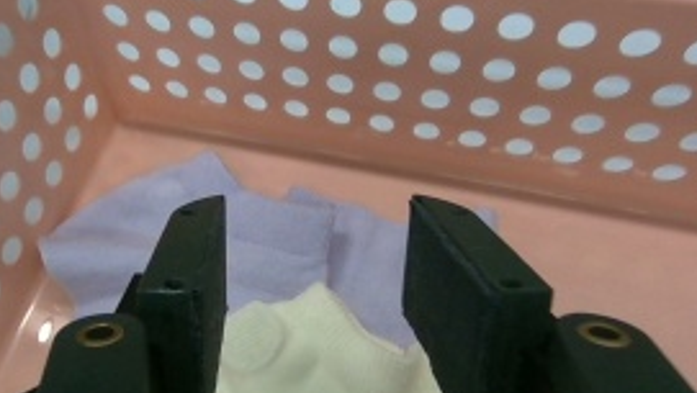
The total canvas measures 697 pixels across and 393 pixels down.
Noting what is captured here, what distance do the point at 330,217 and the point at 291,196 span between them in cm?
2.2

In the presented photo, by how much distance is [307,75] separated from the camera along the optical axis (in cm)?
17.9

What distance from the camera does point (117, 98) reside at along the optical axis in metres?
0.203

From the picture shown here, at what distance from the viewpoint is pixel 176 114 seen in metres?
0.209

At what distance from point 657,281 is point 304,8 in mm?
140

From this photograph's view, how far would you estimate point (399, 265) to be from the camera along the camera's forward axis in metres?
0.179

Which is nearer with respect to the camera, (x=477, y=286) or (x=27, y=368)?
(x=477, y=286)

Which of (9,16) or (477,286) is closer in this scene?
(477,286)

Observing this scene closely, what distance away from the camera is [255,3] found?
160 millimetres

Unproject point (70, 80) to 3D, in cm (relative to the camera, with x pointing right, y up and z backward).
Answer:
(-9.4, 3.9, -17.9)

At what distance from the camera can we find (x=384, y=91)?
179 mm

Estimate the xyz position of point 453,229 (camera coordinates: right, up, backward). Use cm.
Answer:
(1.6, -0.5, -9.3)

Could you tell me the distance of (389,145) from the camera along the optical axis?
20.0 centimetres

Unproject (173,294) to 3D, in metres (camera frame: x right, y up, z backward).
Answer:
(-0.023, -0.013, -0.070)

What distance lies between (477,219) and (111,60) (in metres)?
0.149

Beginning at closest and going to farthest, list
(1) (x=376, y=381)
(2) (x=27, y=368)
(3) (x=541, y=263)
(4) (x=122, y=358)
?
1. (4) (x=122, y=358)
2. (1) (x=376, y=381)
3. (2) (x=27, y=368)
4. (3) (x=541, y=263)

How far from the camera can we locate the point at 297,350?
145 millimetres

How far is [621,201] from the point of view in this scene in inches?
7.90

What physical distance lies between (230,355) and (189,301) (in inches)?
3.26

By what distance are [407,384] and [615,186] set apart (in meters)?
0.102

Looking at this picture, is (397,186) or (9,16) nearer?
(9,16)

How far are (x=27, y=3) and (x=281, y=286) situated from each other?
0.370 ft

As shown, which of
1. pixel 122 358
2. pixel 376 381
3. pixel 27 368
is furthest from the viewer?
pixel 27 368
